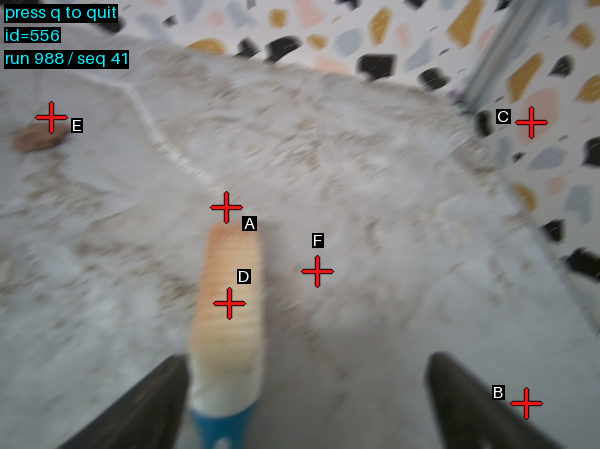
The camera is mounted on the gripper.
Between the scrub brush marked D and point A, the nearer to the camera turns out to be the scrub brush marked D.
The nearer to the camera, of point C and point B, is point B.
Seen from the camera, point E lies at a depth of 23.0 centimetres.
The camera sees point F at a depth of 17.7 centimetres.
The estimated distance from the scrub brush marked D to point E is 24.5 centimetres.
